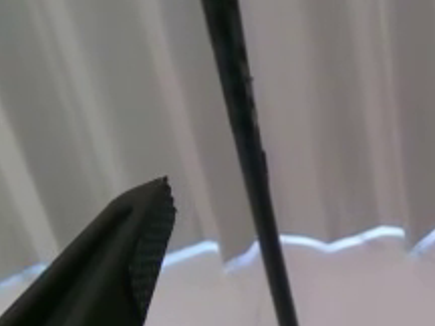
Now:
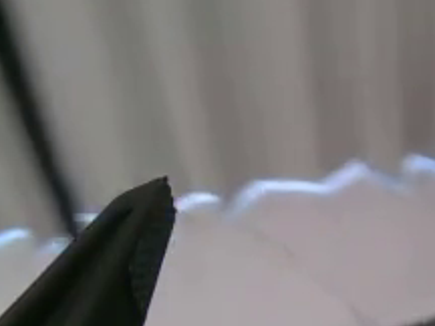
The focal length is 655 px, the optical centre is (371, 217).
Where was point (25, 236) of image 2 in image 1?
[214, 250]
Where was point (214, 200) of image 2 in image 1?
[401, 234]
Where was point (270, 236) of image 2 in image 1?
out of view
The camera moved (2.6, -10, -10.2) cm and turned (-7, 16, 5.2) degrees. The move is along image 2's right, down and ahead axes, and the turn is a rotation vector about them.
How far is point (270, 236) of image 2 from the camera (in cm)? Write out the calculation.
Same point in image 1: out of view, so can't triangulate
Depth ≈ 145.7 cm
